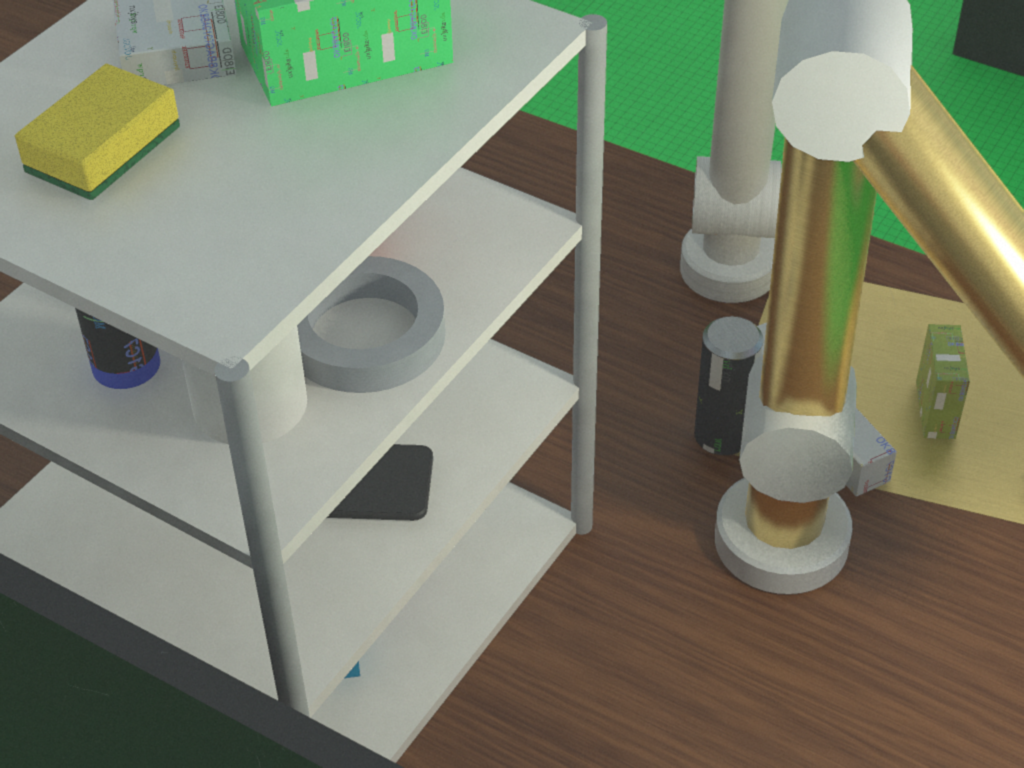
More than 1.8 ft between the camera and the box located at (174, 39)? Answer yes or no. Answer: yes
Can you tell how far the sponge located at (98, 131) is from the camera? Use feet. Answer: roughly 3.5 ft
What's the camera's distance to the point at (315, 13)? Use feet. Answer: roughly 3.6 ft
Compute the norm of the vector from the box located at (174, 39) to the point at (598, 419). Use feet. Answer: roughly 2.2 ft
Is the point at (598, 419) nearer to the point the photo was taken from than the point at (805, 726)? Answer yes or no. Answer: no
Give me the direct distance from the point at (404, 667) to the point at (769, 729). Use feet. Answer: roughly 1.0 ft
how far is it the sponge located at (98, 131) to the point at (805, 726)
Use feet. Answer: roughly 2.4 ft
